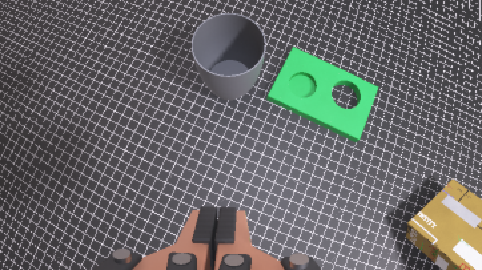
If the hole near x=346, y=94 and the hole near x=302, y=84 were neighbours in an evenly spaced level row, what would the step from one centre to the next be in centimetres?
4.7 centimetres

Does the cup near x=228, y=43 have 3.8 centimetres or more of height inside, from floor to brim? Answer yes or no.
yes

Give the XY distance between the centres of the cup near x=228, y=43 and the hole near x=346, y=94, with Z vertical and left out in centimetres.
12.3 centimetres

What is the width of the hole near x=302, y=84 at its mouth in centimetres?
3.0 centimetres

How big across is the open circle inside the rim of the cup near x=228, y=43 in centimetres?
6.2 centimetres

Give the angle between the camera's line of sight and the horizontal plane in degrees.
74°

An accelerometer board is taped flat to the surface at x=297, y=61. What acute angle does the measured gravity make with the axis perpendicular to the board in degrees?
0°

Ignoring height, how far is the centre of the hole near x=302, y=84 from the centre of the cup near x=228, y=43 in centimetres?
7.6 centimetres

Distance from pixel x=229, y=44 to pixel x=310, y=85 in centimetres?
9.6 centimetres

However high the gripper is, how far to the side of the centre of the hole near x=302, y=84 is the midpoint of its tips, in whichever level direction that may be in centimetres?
16.3 centimetres

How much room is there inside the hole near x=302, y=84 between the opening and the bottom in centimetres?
0.8 centimetres

